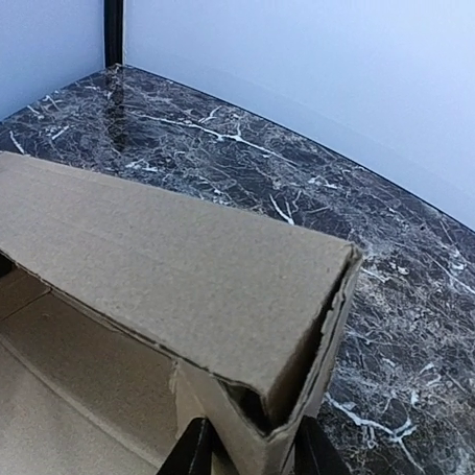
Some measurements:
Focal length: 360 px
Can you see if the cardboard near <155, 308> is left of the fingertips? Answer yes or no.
yes
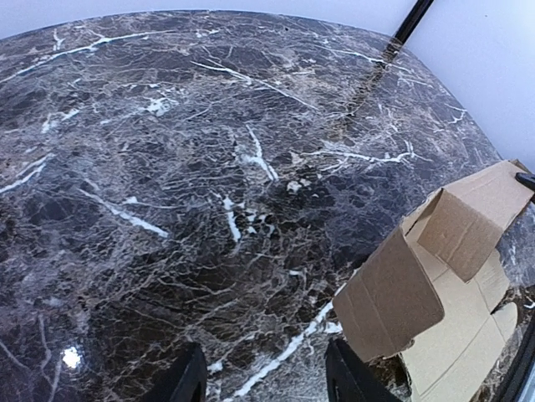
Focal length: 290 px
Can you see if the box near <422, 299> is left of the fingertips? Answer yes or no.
no
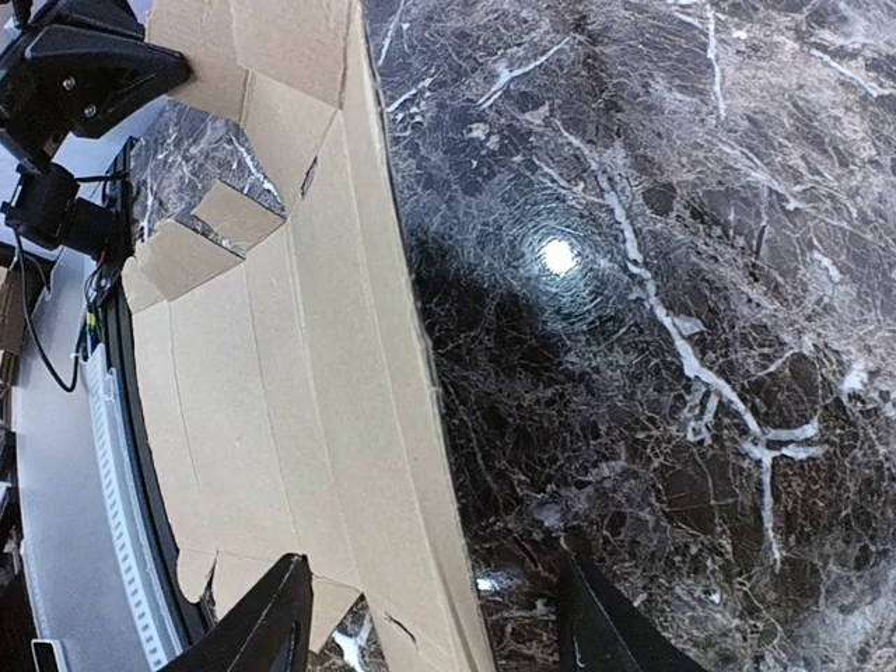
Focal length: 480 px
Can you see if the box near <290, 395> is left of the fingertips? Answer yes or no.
yes
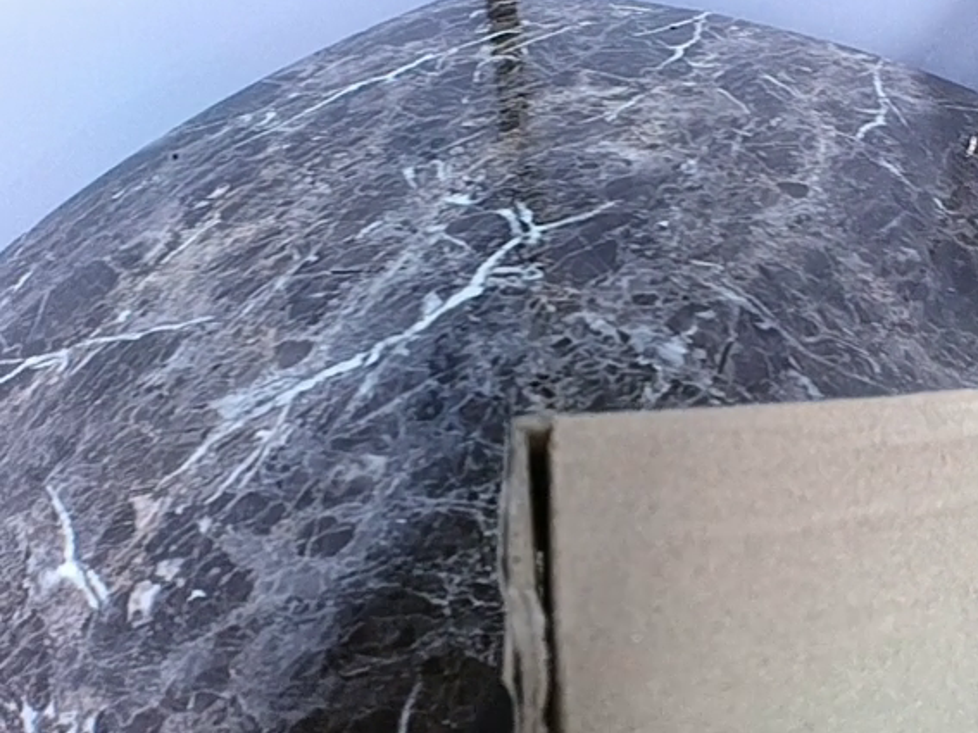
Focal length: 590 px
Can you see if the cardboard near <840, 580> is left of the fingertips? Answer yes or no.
no
